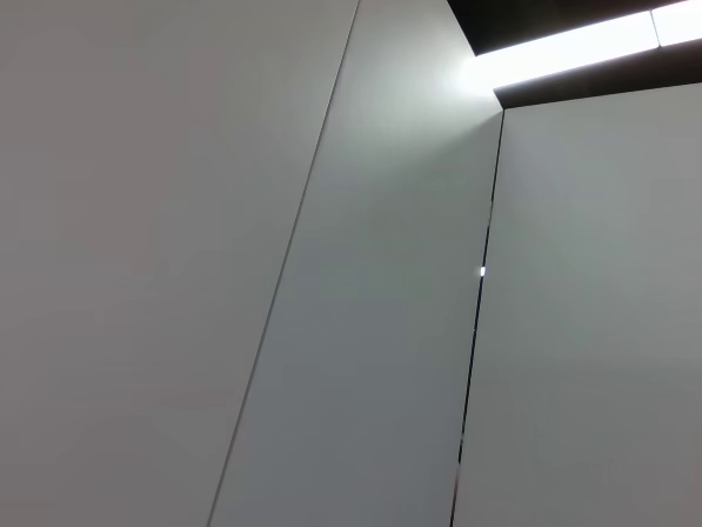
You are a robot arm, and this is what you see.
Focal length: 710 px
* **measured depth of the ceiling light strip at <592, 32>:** 7.1 ft.
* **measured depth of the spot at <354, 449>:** 2.2 ft.
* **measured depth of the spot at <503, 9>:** 8.6 ft.
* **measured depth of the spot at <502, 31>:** 8.9 ft.
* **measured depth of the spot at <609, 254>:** 3.1 ft.
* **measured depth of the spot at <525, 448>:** 2.9 ft.
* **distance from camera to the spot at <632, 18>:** 6.9 ft.
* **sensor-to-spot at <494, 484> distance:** 2.9 ft.
